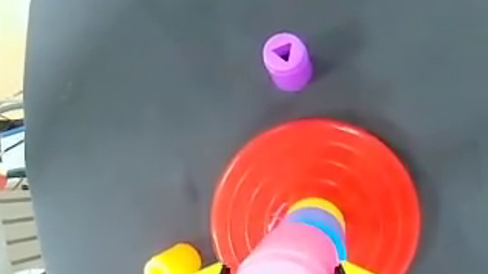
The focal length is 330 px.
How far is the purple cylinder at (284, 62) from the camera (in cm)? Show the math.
Actual span ≈ 3.2 cm
Opposite edges: (268, 71), (307, 51)
Span in pixels = √((307 - 268)² + (71 - 51)²) = 44 px
Distance from the camera = focal length × actual span / span in pixels = 330 × 3.2 / 44 = 24.0 cm
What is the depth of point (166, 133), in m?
0.288
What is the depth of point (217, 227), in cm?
25.5
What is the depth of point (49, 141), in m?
0.308
